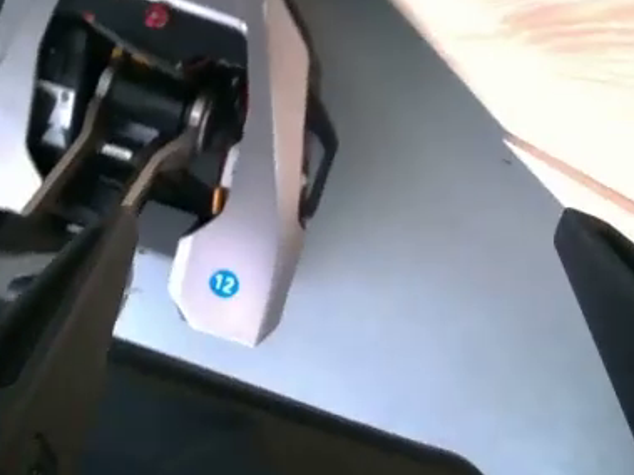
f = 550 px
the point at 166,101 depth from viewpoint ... 0.822m.
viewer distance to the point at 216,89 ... 0.851m.
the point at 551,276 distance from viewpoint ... 0.954m.
